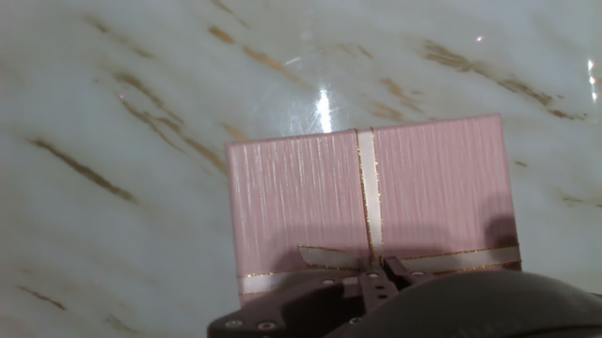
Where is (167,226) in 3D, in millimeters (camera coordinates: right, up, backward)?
(-102, -41, -312)

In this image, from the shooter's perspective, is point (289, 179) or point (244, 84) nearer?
point (289, 179)

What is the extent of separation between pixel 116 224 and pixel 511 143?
0.30 metres

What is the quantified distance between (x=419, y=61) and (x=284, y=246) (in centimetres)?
20.7

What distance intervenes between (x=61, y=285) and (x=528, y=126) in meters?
0.36

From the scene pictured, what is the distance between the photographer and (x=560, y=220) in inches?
12.41

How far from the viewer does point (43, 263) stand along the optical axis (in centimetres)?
30.9

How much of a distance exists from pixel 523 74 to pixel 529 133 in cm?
4.4

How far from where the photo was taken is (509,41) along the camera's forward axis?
0.32 meters

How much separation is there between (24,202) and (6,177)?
23mm

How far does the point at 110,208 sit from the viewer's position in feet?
1.02

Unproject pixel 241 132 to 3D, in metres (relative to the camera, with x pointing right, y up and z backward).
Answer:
(-0.049, 0.028, -0.314)

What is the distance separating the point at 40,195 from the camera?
311 millimetres

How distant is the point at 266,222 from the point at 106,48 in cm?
22.3

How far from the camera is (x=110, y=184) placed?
31.2 cm

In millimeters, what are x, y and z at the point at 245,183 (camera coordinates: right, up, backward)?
(-25, -5, -174)

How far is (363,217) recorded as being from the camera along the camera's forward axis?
171 mm

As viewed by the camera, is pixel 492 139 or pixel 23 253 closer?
pixel 492 139

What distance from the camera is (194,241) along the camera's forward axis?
0.31 metres

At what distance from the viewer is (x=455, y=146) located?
172mm
